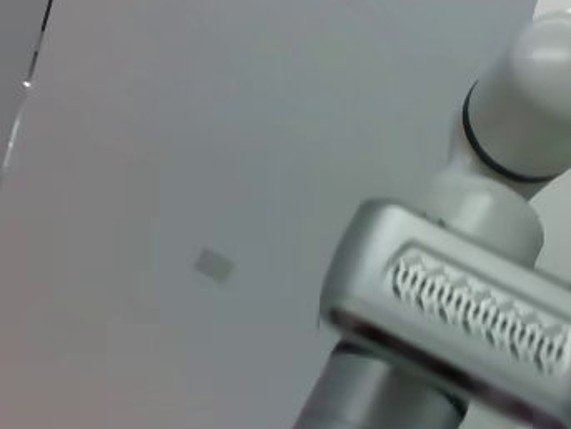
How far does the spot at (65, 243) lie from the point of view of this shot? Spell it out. eight hundred seventy-three millimetres
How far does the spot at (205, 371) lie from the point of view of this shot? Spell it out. eight hundred forty-one millimetres
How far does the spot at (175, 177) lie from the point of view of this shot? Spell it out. eight hundred sixty-five millimetres
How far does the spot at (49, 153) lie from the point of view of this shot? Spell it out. eight hundred eighty-five millimetres
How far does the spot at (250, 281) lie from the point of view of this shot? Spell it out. eight hundred forty-five millimetres
